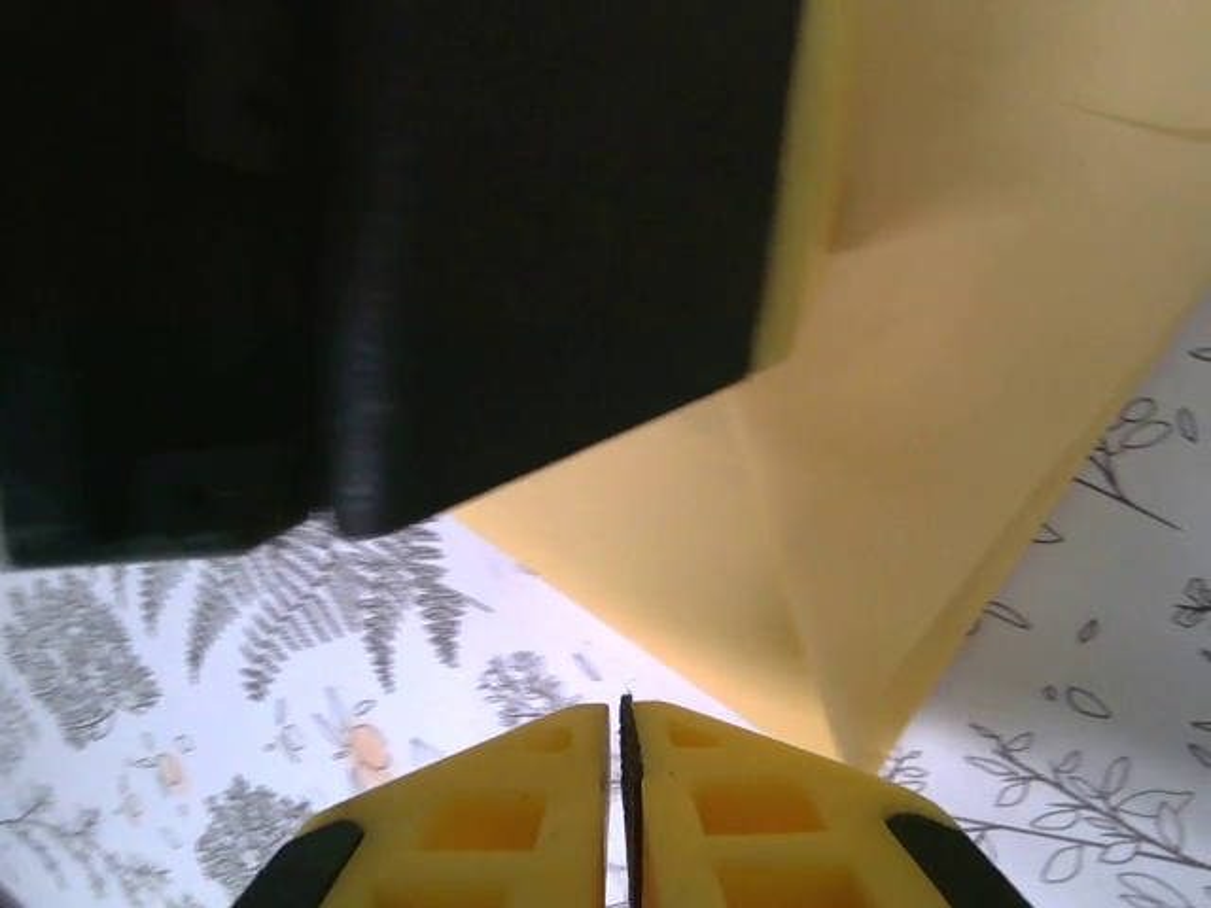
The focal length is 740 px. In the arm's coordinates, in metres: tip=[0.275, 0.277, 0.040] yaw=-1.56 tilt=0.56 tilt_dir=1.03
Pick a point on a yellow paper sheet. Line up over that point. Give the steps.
Yellow paper sheet: at (801, 538)
Going straight down, the gripper lands at: (699, 651)
Error right in the image ≈ 0.015 m
Error up in the image ≈ 0.020 m
Image right, in the arm's axes = (cos(yaw), sin(yaw)) = (cos(-1.56), sin(-1.56)) = (0.011, -1.000)
Image up, in the arm's axes = (-sin(yaw), cos(yaw)) = (1.000, 0.011)
Move = error right × image right + error up × image up = 0.015 × (0.011, -1.000) + 0.020 × (1.000, 0.011) = (0.020, -0.015) m
Goal = tip + move = (0.275, 0.277) + (0.020, -0.015) = (0.295, 0.262) m
Length of the move = √(0.020² + (-0.015)²) = 0.025 m
Lined up before moving (within 0.02 m)? 0.025 ≥ 0.02, so no
